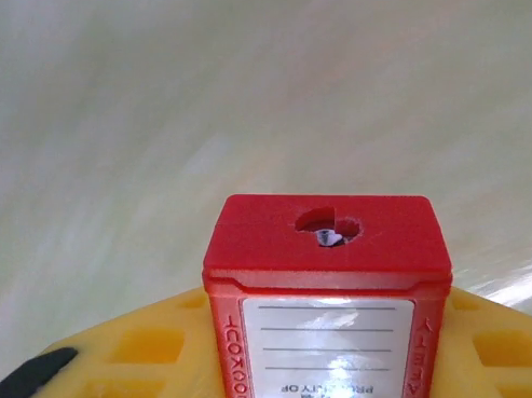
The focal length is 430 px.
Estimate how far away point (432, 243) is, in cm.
6.9
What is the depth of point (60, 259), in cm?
18.7
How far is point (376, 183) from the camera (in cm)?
18.8
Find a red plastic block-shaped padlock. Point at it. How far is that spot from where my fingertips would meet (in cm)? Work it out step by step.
Where the fingertips would meet: pixel (326, 280), depth ≈ 9.5 cm
Red plastic block-shaped padlock: pixel (327, 287), depth ≈ 6.6 cm
Forward = object depth - fingertip depth = 6.6 - 9.5 = -2.9 cm
Right of the fingertips ≈ 0.0 cm
Down from the fingertips ≈ -0.8 cm
Total distance = sqrt(forward^2 + right^2 + down^2) = sqrt((-2.9)^2 + 0.0^2 + (-0.8)^2) = 3.0 cm
